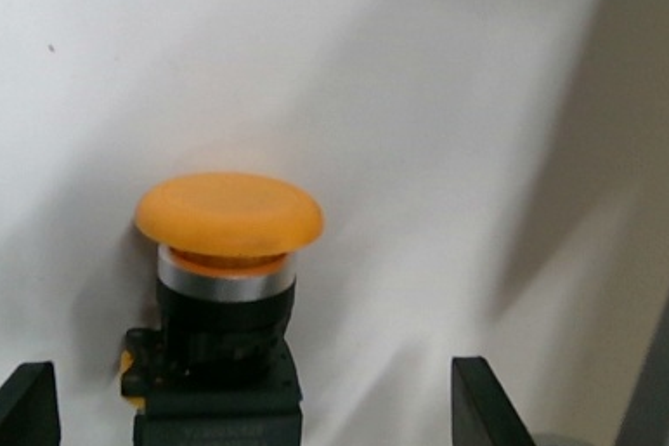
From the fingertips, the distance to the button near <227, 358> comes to 46 mm.
